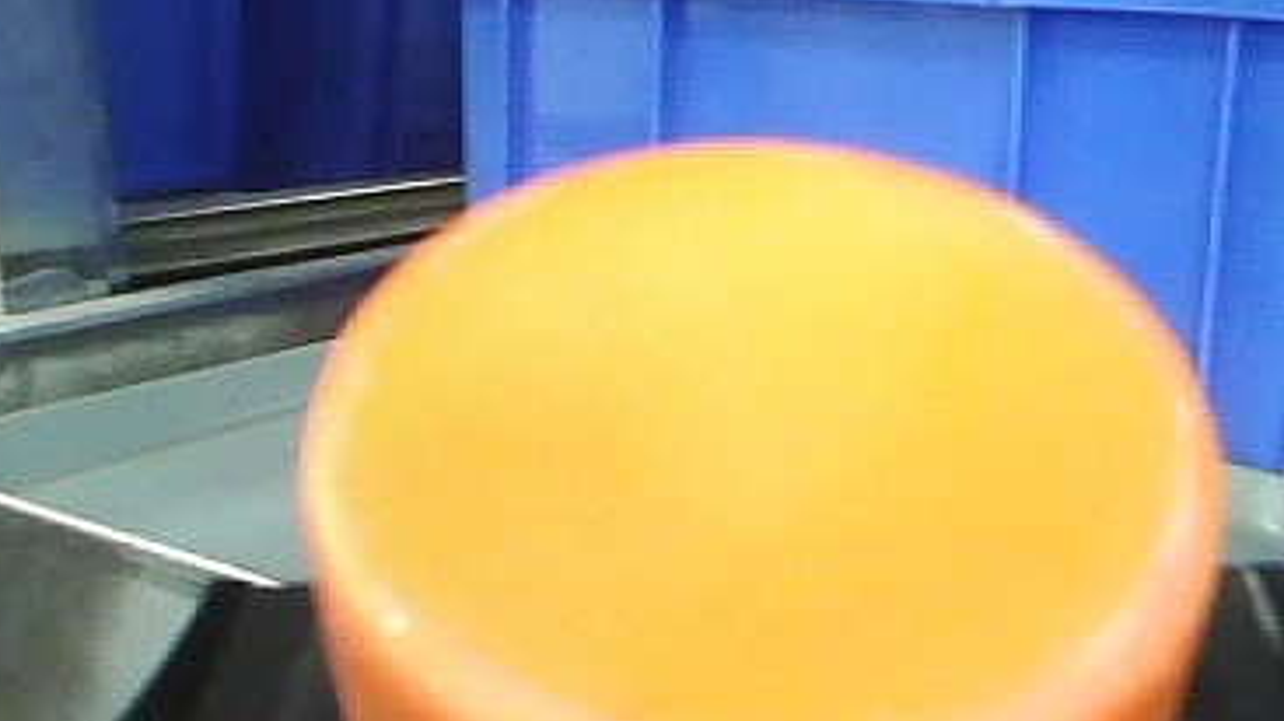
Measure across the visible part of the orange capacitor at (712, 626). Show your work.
Physical size: about 4.1 cm
Edge pixels: (323, 626), (1205, 626)
Size in pixels = 1205 - 323 = 882 px
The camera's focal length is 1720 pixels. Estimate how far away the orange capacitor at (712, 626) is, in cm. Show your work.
Depth = focal length * physical size / size in pixels = 1720 * 4.1 / 882 = 8.0 cm
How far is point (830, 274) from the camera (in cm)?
9.1
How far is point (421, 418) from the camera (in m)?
0.085
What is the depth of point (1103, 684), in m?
0.076
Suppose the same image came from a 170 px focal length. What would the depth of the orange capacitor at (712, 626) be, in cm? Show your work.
Depth = focal length * physical size / size in pixels = 170 * 4.1 / 882 = 0.8 cm
